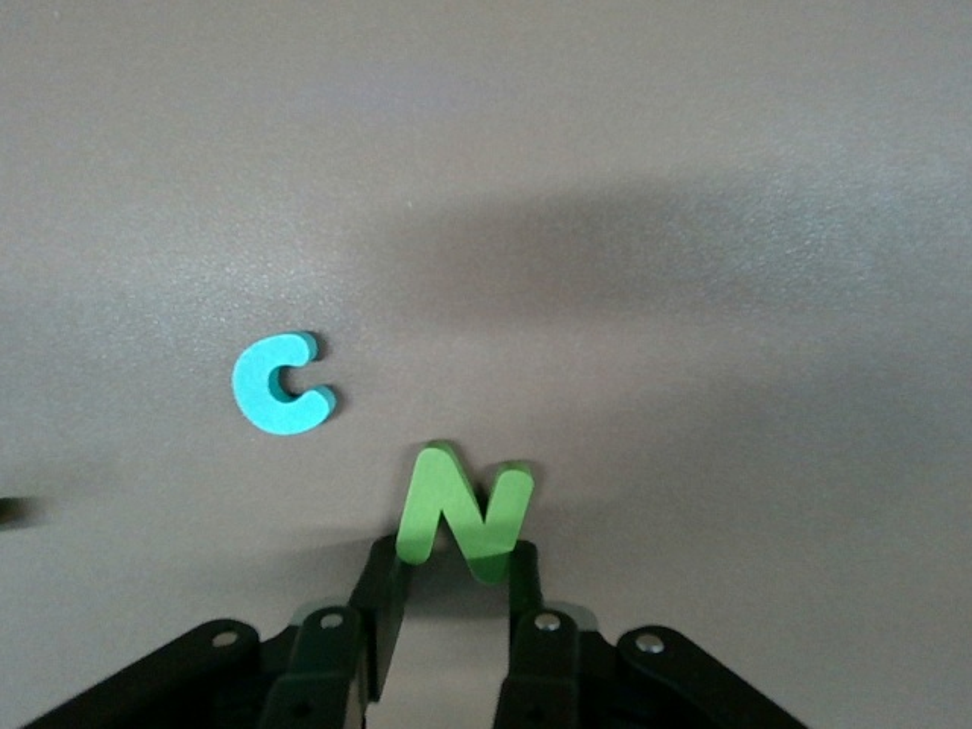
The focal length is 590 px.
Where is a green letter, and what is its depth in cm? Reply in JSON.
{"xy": [441, 489], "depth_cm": 14.6}
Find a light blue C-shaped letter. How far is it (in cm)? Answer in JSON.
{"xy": [281, 413], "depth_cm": 14.3}
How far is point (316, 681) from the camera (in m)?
0.091
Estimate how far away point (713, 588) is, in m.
0.159
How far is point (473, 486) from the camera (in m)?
0.154
